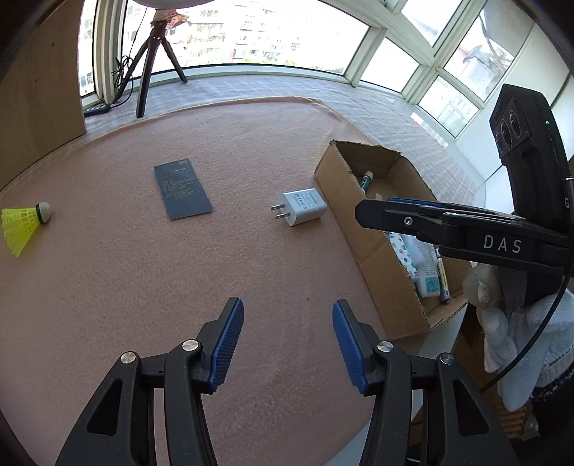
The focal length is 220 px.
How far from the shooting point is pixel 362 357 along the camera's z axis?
7.2cm

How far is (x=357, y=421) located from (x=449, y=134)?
163.0cm

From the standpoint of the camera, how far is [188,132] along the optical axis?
289 millimetres

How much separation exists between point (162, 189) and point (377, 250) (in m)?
0.253

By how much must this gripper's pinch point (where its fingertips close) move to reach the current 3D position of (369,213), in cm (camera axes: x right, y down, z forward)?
(5.2, -5.5, 0.3)

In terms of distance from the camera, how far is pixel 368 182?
0.319 metres

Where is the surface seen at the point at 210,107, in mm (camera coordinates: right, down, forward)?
(-148, -261, 341)

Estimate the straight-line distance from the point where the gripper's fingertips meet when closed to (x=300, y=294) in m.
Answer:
0.090

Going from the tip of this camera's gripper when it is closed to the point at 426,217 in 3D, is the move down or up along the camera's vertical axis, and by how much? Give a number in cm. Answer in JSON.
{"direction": "up", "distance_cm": 4.9}

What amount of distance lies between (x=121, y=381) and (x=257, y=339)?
14.2cm

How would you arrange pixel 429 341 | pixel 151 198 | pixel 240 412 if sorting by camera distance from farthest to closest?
pixel 429 341
pixel 151 198
pixel 240 412

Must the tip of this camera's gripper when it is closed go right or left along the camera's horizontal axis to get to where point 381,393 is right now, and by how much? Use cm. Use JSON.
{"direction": "right", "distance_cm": 3.1}

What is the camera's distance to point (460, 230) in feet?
0.247

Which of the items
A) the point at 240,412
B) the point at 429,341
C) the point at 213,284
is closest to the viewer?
the point at 240,412

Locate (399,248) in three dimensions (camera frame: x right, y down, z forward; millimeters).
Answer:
(136, 4, 246)

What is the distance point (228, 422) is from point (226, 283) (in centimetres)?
13.1

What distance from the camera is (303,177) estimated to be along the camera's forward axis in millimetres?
307

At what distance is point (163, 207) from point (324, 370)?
24.0 centimetres

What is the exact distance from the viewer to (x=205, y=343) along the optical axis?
0.078 meters

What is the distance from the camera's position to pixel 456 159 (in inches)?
31.59

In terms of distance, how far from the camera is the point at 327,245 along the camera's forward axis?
25.9 centimetres

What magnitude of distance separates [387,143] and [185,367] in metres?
0.611

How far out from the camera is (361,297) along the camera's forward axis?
23.8 centimetres

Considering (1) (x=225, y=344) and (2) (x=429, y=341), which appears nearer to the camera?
(1) (x=225, y=344)

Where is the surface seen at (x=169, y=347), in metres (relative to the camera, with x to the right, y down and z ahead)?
(-0.102, 0.088, 0.154)

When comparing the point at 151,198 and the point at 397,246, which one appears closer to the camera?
the point at 151,198

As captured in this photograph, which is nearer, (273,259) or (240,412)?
(240,412)
